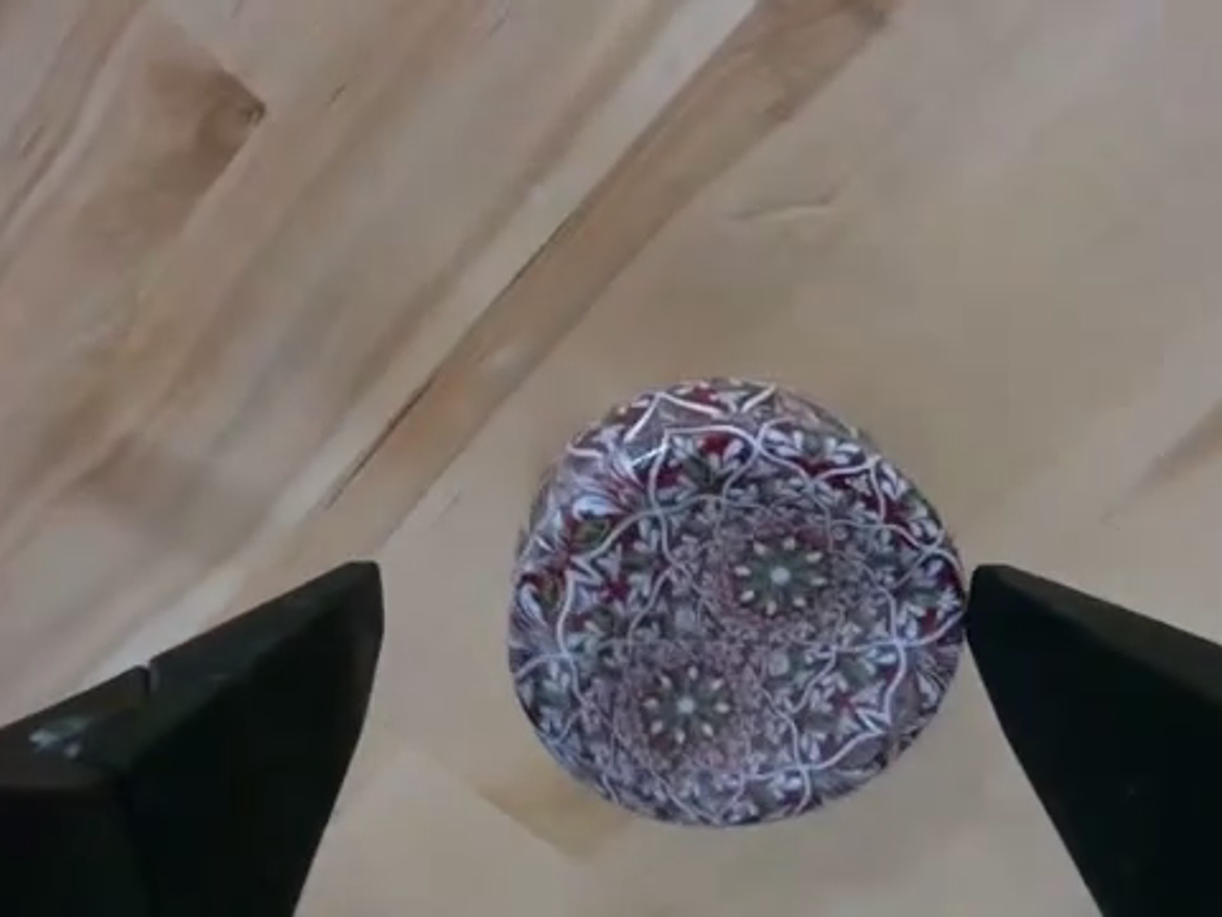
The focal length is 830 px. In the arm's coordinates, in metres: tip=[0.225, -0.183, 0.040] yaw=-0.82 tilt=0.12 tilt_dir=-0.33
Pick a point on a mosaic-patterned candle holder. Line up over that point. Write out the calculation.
Mosaic-patterned candle holder: pixel (739, 599)
Spot straight below the gripper: (663, 584)
Gap right in the picture ≈ 0.011 m
Gap up in the picture ≈ -0.003 m
Picture right, in the arm's axes = (cos(yaw), sin(yaw)) = (cos(-0.82), sin(-0.82)) = (0.682, -0.731)
Picture up, in the arm's axes = (-sin(yaw), cos(yaw)) = (0.731, 0.682)
Move = gap right · picture right + gap up · picture up = 0.011 · (0.682, -0.731) + (-0.003) · (0.731, 0.682) = (0.005, -0.010) m
Target = tip + move = (0.225, -0.183) + (0.005, -0.010) = (0.230, -0.193) m
Length of the move = √(0.005² + (-0.010)²) = 0.011 m
Lined up to begin with (within 0.02 m)? 0.011 < 0.02, so yes
